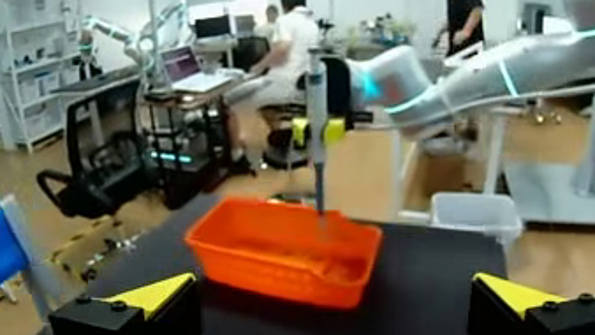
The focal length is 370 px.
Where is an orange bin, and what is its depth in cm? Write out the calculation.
Location: (326, 249)
Endpoints: (188, 232), (372, 267)
Size in pixels = √((372 − 188)² + (267 − 232)²) = 187 px
Actual size ≈ 31.3 cm
Depth = focal length × actual size / size in pixels = 370 × 31.3 / 187 = 61.9 cm
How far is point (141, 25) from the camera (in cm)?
516.7
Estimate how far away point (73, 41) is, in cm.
397.1
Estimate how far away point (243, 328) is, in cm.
48.3
